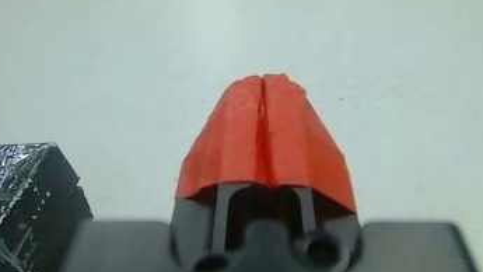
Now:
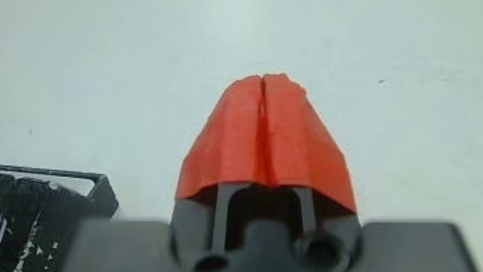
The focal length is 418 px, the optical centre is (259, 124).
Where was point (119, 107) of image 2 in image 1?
[108, 129]
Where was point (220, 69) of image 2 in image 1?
[206, 90]
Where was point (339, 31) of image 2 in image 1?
[319, 52]
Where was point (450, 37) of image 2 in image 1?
[423, 55]
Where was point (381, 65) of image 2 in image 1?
[359, 82]
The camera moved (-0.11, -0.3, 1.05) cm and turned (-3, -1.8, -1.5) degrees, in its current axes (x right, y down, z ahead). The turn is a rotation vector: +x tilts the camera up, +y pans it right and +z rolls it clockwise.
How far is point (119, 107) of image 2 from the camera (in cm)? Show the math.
Match in image 1: (108, 129)
Lens distortion: small
With the camera's turn undone = (108, 129) rotated by (3, 1.8, 1.5) degrees = (123, 103)
Parallax in x = 123 - 119 = 4 px, too small to triangulate
Estimated depth ≈ 28.0 cm
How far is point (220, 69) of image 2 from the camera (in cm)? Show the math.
Match in image 1: (206, 90)
Lens distortion: small
With the camera's turn undone = (206, 90) rotated by (3, 1.8, 1.5) degrees = (220, 67)
Parallax in y = 67 - 69 = -2 px, too small to triangulate
Estimated depth ≈ 30.7 cm
